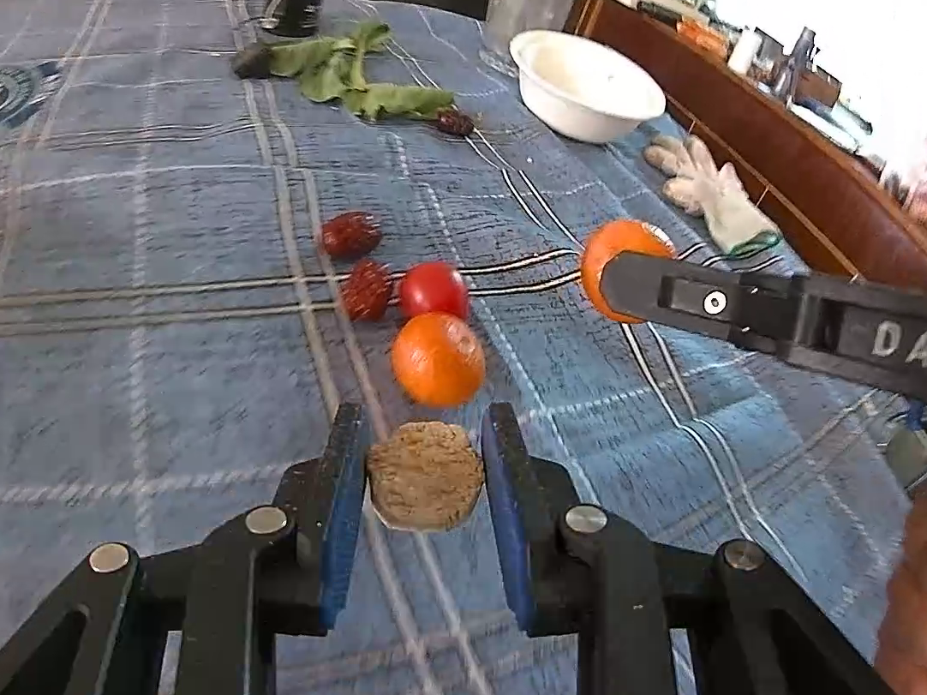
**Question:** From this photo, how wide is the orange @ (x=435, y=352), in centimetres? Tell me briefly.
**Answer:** Approximately 3.2 cm.

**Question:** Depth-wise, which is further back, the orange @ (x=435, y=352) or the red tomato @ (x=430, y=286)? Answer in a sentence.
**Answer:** The red tomato lies farther out.

